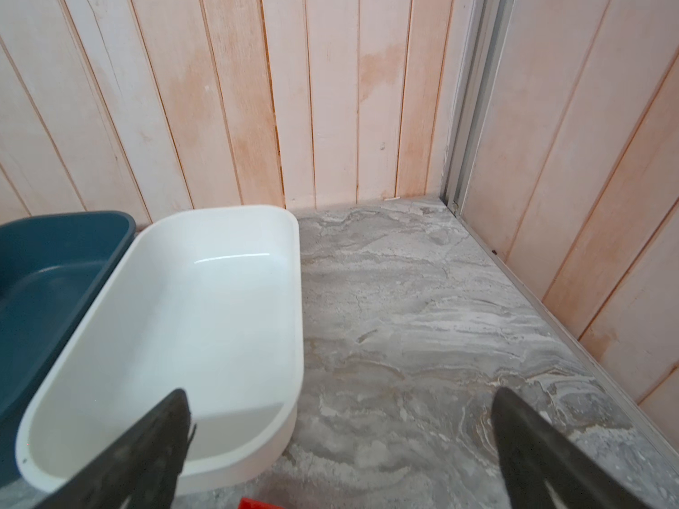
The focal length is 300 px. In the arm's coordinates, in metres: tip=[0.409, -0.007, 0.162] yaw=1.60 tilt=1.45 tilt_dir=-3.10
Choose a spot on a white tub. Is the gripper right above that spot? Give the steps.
White tub: at (193, 321)
Going straight down, the gripper lands: below the image
Offset right in the image ≈ -0.160 m
Offset up in the image ≈ 0.158 m
Image right, in the arm's axes = (cos(yaw), sin(yaw)) = (cos(1.60), sin(1.60)) = (-0.029, 1.000)
Image up, in the arm's axes = (-sin(yaw), cos(yaw)) = (-1.000, -0.029)
Move = offset right · image right + offset up · image up = -0.160 · (-0.029, 1.000) + 0.158 · (-1.000, -0.029) = (-0.153, -0.165) m
Goal = tip + move = (0.409, -0.007) + (-0.153, -0.165) = (0.256, -0.172) m
Distance to move = √((-0.153)² + (-0.165)²) = 0.225 m
Lined up (within 0.02 m)? 0.225 ≥ 0.02, so no
